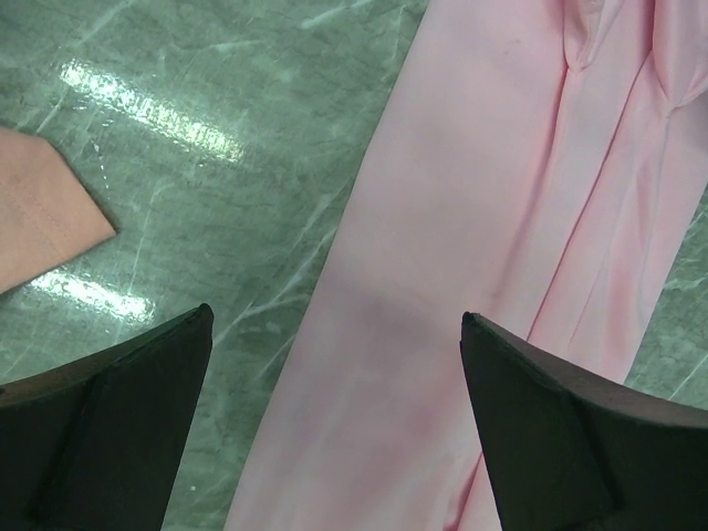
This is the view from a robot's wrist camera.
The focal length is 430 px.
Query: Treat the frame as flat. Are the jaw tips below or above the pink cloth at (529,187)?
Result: below
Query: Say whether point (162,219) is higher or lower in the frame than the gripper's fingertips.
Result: higher
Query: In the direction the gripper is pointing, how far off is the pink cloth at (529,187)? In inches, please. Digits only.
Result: 5.1
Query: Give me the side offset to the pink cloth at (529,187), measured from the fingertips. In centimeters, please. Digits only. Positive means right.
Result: 11.4
